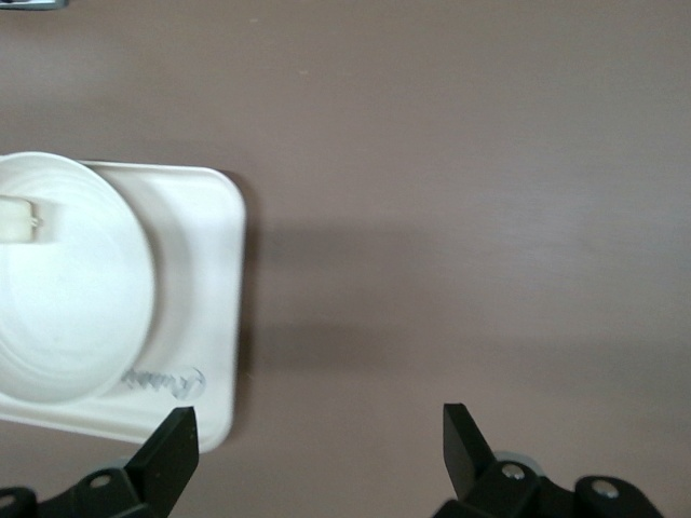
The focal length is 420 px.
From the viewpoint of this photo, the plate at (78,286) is 13.7 inches away.
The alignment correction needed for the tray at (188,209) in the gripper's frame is 4.5 inches left and 3.2 inches up.
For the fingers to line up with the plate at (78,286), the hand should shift 8.4 inches left.
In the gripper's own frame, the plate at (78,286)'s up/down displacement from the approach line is 0.7 inches up.
